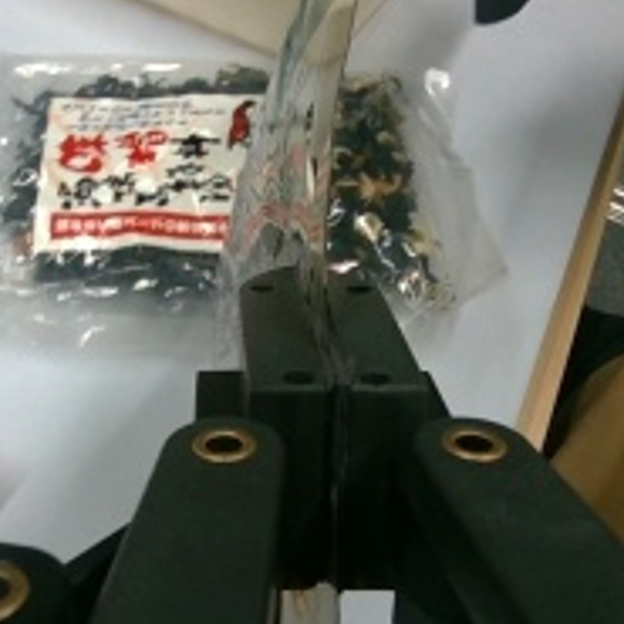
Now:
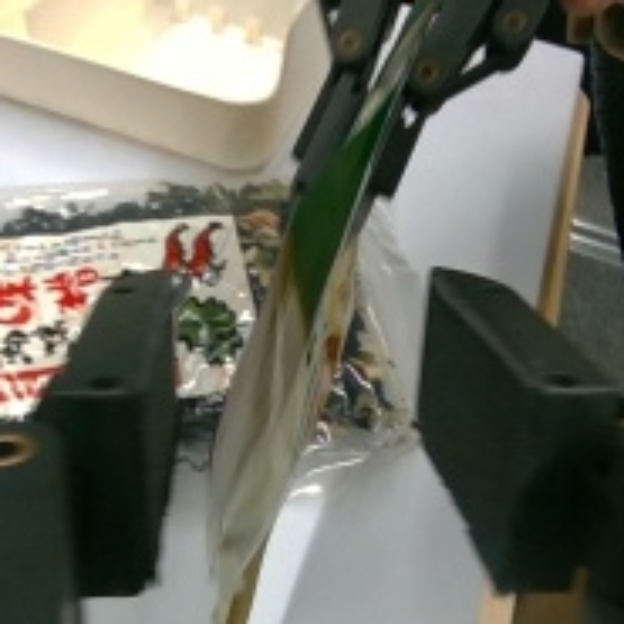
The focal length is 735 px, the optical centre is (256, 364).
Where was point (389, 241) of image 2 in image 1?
[446, 140]
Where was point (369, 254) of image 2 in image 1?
[426, 147]
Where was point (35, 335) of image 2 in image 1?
[105, 183]
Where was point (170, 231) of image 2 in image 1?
[238, 105]
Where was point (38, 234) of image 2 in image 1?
[112, 98]
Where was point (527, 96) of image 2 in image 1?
[595, 22]
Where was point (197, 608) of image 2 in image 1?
hidden
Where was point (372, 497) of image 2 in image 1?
hidden
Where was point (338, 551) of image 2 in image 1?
hidden
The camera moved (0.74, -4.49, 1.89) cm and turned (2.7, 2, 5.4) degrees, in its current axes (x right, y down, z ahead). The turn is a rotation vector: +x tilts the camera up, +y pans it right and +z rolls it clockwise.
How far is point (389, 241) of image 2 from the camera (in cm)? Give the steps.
Match in image 1: (446, 140)
Lens distortion: small
Without the rotation = (446, 140) rotated by (-2.7, -2, -5.4) degrees = (397, 164)
Parallax in y = 164 − 241 = -77 px
Pixels from centre = 164 − 364 = -200 px
Depth = (focal length × move down − pixels from centre × move ahead) ÷ parallax = (735 × (-4.49) − (-200) × 1.89) ÷ (-77) = (-3300.15 − (-378)) ÷ (-77) = -2922.15 ÷ (-77) = 38.0 cm
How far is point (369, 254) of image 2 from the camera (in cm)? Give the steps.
Match in image 1: (426, 147)
Lens distortion: small
Without the rotation = (426, 147) rotated by (-2.7, -2, -5.4) degrees = (378, 172)
Parallax in y = 172 − 254 = -82 px
Pixels from centre = 172 − 364 = -192 px
Depth = (focal length × move down − pixels from centre × move ahead) ÷ parallax = (735 × (-4.49) − (-192) × 1.89) ÷ (-82) = (-3300.15 − (-362.88)) ÷ (-82) = -2937.27 ÷ (-82) = 35.8 cm
